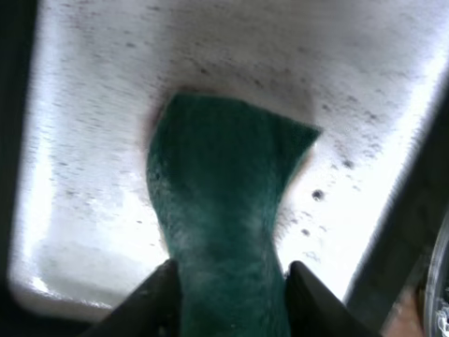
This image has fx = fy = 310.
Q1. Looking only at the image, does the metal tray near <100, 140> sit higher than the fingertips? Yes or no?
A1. Yes.

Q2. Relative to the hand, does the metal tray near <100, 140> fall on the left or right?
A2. Left.

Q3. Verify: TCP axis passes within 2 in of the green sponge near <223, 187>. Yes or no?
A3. Yes.

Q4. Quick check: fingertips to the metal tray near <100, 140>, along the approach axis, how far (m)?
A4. 0.056 m.

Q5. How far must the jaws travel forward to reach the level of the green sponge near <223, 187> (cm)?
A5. 2.7 cm.

